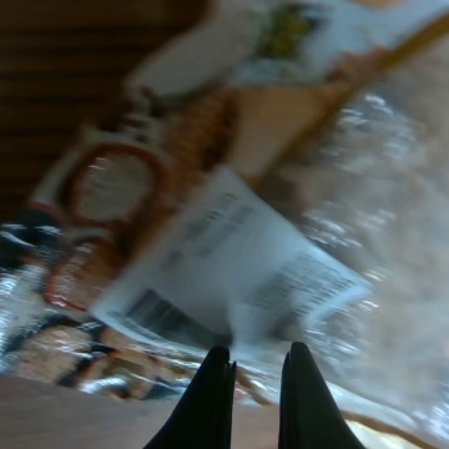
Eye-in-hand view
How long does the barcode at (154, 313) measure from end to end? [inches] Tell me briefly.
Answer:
The actual length of the barcode at (154, 313) is close to 0.8 inches.
